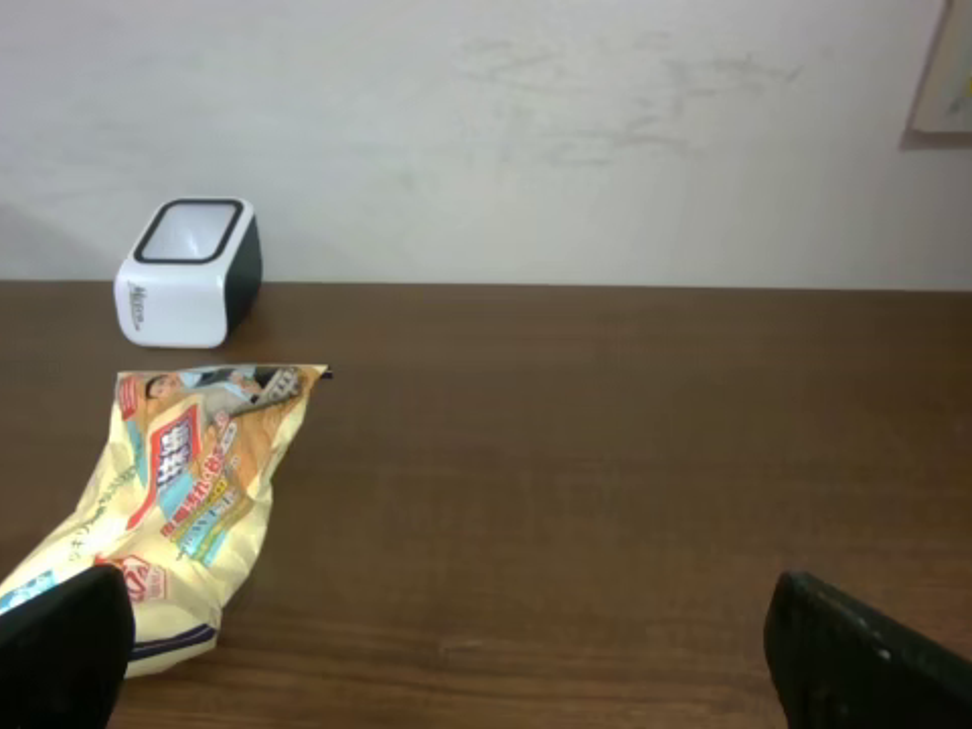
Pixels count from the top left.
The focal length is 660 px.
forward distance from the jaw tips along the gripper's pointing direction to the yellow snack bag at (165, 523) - 17.7 cm
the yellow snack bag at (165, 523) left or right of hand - left
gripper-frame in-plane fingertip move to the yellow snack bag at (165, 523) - left 13.4 cm, down 12.6 cm
